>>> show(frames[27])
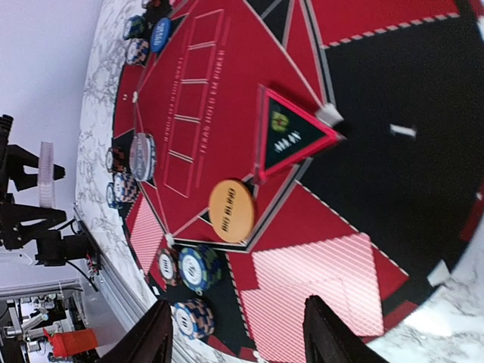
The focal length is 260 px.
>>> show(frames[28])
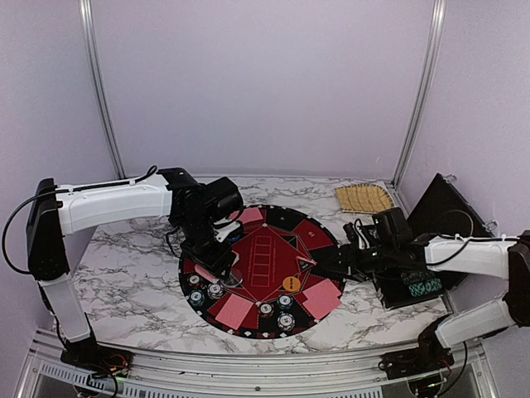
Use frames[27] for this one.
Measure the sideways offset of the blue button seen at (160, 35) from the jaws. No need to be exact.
left: 9 cm
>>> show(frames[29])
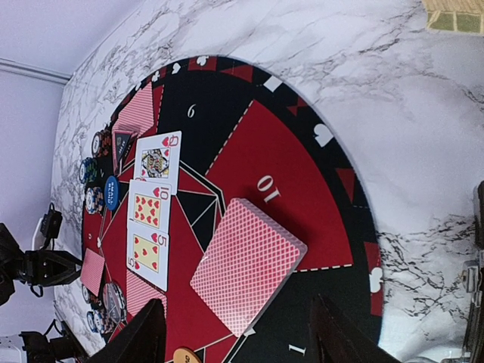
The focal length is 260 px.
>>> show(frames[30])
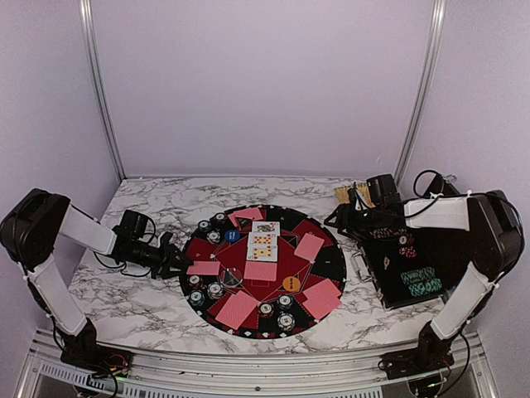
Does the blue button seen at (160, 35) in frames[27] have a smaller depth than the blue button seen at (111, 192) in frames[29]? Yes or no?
yes
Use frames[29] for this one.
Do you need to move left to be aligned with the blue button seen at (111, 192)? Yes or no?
yes
